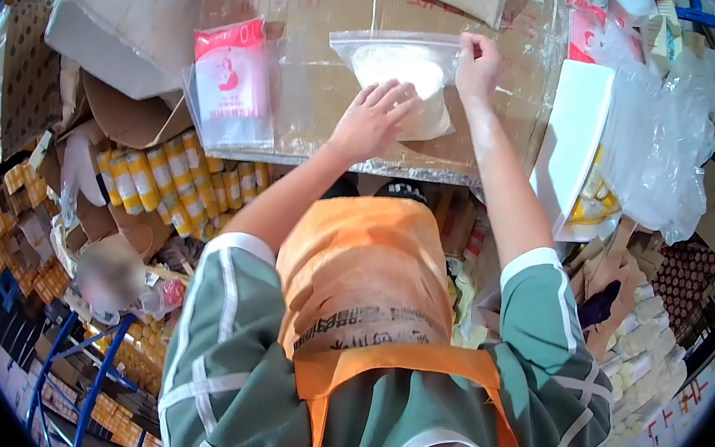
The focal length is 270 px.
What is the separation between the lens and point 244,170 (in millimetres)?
1222

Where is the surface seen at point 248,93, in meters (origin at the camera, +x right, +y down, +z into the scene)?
(-0.263, -0.303, 0.545)

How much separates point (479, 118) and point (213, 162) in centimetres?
103.7

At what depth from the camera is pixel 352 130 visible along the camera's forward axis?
39.2 centimetres

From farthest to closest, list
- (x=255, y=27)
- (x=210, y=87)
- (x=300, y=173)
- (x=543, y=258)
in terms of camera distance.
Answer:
(x=210, y=87), (x=255, y=27), (x=300, y=173), (x=543, y=258)

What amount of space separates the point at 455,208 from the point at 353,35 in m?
0.794

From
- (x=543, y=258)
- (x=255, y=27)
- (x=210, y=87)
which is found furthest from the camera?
(x=210, y=87)

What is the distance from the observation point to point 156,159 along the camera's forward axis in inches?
30.57

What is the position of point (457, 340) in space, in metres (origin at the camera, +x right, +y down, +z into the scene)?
(0.574, 0.696, 1.374)

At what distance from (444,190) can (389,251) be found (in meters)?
0.602

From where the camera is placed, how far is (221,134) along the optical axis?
61.7 centimetres

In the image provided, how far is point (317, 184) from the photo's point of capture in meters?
0.393

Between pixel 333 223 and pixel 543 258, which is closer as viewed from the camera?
pixel 543 258

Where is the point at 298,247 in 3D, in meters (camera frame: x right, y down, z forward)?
(-0.120, 0.049, 0.536)

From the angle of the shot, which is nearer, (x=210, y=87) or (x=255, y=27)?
(x=255, y=27)

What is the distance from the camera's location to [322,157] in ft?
1.268

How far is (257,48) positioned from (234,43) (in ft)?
0.192

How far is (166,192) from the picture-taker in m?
0.868

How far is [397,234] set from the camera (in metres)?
0.551

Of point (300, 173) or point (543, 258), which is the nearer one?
point (543, 258)

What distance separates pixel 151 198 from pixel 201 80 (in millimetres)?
571

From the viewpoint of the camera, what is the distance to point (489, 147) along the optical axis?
0.338 m

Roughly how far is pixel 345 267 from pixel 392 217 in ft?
0.559
